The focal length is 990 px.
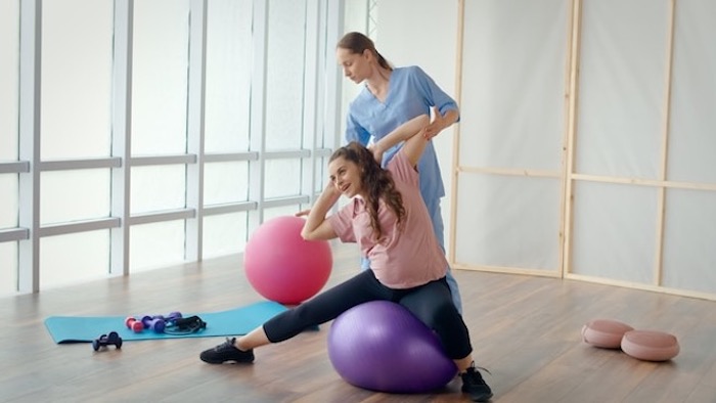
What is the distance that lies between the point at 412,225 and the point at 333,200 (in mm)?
362

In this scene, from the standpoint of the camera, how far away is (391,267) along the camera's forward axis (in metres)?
3.77

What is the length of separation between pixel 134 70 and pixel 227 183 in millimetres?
1352

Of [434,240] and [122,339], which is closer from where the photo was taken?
[434,240]

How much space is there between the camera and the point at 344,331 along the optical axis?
380cm

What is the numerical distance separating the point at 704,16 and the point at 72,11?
3.84 m

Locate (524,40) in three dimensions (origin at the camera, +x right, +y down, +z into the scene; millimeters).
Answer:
(1120, -1086, 6652)

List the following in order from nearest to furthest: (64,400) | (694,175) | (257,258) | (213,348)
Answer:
(64,400) < (213,348) < (257,258) < (694,175)

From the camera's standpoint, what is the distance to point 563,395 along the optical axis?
3.91m

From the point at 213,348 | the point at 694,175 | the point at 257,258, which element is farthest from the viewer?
the point at 694,175

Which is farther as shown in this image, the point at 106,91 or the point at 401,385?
the point at 106,91

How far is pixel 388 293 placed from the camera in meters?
3.84

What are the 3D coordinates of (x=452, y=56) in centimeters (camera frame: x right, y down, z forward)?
(67, -102, 695)

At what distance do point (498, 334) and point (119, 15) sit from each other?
3140 millimetres

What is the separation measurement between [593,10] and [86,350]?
3908 mm

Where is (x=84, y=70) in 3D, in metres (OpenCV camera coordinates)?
(-1.69, -0.81, 6.08)

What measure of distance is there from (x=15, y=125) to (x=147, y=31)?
128cm

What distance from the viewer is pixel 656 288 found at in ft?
20.6

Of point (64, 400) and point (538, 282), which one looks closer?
point (64, 400)

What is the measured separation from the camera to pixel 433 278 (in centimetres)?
379

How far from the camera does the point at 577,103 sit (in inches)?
257

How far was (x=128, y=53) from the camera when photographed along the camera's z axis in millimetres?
6168

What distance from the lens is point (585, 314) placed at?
18.1 ft
